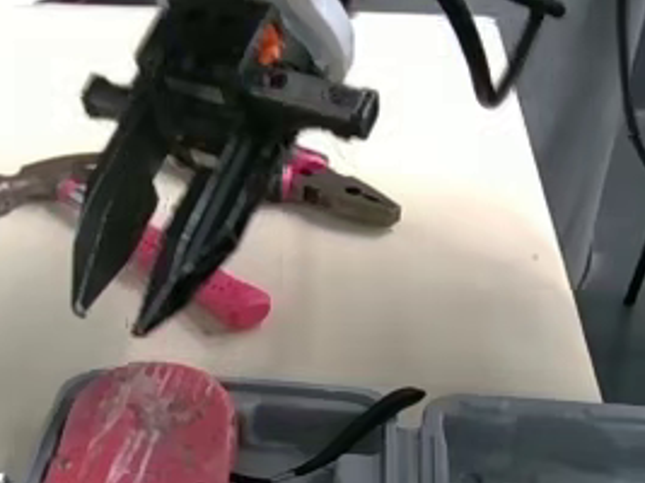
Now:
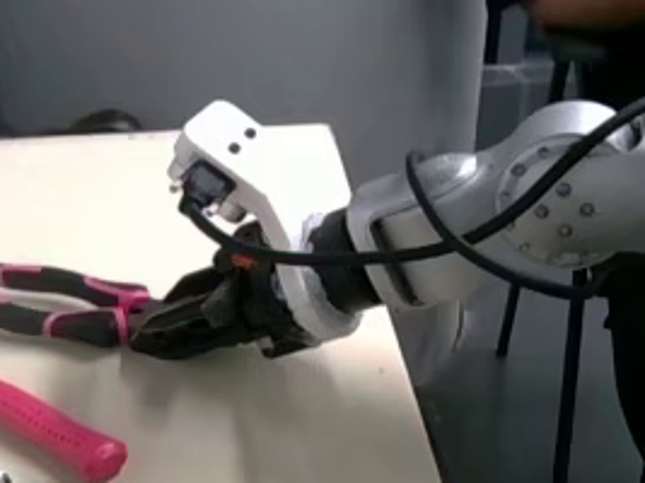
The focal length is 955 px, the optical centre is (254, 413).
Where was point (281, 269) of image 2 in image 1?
moved
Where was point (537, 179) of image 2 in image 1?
moved
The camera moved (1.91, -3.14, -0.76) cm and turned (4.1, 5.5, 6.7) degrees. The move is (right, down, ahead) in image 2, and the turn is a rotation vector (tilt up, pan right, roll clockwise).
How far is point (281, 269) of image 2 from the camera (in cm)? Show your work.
Match in image 1: it moved, so can't triangulate
Depth ~ 41.8 cm
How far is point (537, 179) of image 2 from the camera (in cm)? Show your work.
Match in image 1: it moved, so can't triangulate
Depth ~ 36.1 cm
